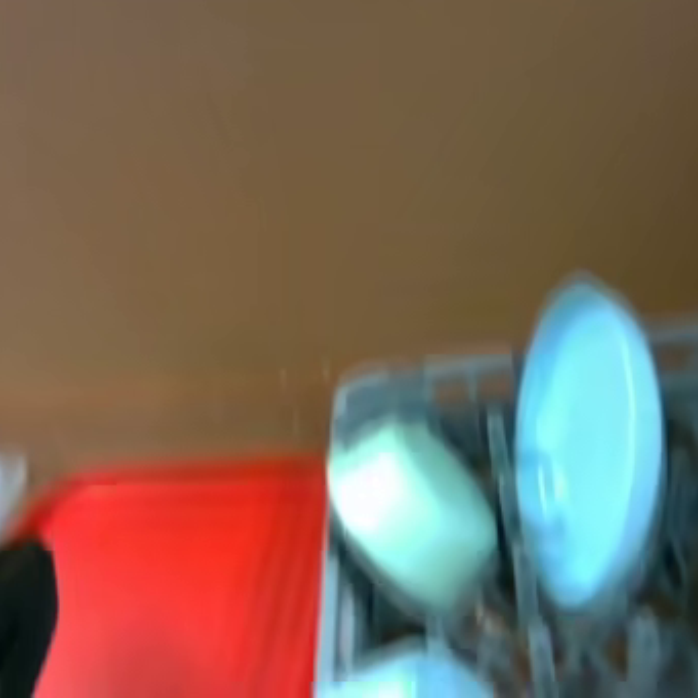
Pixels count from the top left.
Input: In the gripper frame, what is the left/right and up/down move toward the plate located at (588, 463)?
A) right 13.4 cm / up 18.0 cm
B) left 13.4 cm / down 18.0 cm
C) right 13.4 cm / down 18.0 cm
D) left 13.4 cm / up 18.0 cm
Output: C)
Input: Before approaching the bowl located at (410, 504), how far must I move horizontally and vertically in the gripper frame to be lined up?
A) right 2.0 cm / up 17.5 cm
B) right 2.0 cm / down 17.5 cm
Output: B)
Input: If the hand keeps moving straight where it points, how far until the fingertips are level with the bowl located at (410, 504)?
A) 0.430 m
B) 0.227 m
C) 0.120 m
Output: B)
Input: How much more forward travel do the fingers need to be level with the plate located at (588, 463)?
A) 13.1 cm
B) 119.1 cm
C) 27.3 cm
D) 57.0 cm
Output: C)
